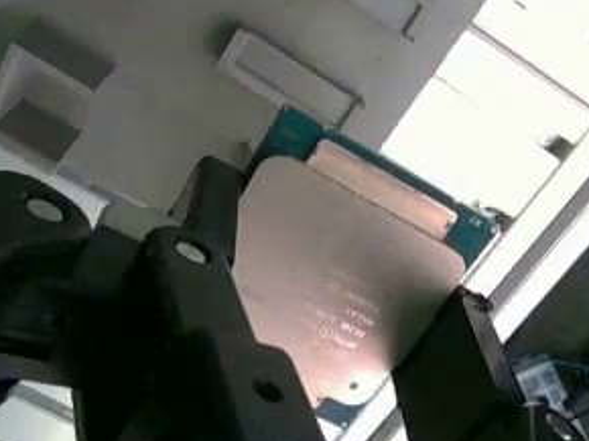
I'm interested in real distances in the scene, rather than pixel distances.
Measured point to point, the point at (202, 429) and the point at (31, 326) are 3 cm apart.
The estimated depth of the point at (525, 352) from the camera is 133 cm.
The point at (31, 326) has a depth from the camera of 10 cm.
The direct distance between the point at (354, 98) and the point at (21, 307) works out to 24 cm.
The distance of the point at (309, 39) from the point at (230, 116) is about 4 cm.
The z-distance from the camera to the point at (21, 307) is 10 cm.
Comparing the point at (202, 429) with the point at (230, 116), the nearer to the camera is the point at (202, 429).
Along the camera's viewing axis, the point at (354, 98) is 32 cm out.
